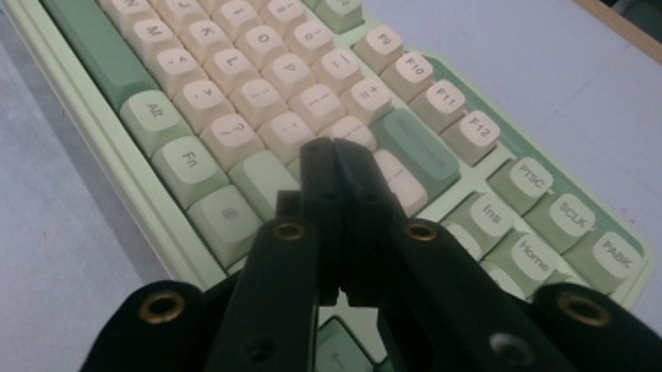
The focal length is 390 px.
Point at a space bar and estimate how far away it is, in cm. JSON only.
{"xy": [119, 73], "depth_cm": 14.0}
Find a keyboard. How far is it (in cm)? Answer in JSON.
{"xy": [218, 57], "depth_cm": 15.3}
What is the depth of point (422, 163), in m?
0.143
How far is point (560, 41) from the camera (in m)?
0.290
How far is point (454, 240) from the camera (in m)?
0.071
